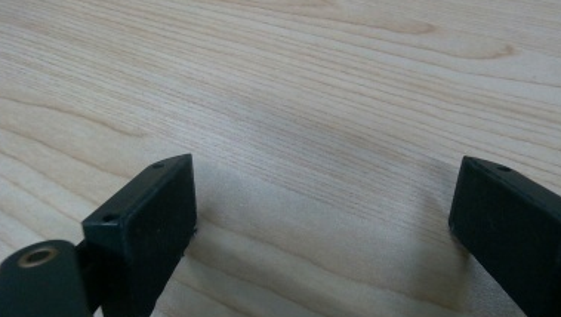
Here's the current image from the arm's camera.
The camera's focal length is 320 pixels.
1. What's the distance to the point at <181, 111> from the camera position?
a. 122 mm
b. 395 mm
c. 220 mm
a
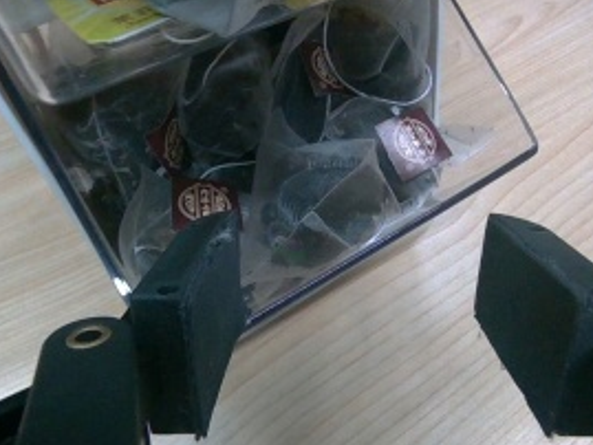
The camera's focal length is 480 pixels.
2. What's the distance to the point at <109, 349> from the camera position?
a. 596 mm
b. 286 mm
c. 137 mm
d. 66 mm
d
